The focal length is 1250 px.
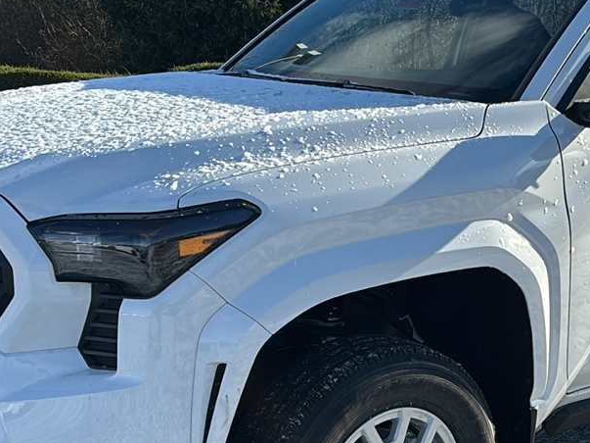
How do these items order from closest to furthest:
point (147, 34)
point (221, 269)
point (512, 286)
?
point (221, 269) → point (512, 286) → point (147, 34)

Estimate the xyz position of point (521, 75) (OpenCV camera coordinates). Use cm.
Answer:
(70, -45, 382)

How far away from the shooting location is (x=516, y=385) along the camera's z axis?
12.1ft

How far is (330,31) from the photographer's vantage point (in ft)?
15.5

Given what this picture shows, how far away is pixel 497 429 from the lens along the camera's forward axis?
3.83 meters

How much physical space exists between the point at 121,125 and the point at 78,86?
3.64 feet

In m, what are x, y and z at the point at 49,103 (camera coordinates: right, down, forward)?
(-0.76, -0.37, 4.05)

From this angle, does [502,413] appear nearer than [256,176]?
No

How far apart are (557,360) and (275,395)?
939mm

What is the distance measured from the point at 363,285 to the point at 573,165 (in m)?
0.83

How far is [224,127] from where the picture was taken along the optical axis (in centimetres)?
343

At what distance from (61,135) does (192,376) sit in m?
0.83

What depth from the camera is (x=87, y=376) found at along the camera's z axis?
9.97ft

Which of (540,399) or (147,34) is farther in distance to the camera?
(147,34)

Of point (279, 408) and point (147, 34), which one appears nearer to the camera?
point (279, 408)

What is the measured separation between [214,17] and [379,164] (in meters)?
17.8

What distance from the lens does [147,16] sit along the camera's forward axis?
21.6m

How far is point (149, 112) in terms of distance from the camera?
3738 millimetres

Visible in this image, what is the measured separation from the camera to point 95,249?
3.05m

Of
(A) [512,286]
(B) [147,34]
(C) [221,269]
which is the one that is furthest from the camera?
(B) [147,34]

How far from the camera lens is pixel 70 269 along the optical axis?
10.0 feet

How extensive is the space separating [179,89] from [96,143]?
0.94m

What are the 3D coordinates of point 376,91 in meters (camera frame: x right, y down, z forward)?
(0.26, -0.41, 4.01)
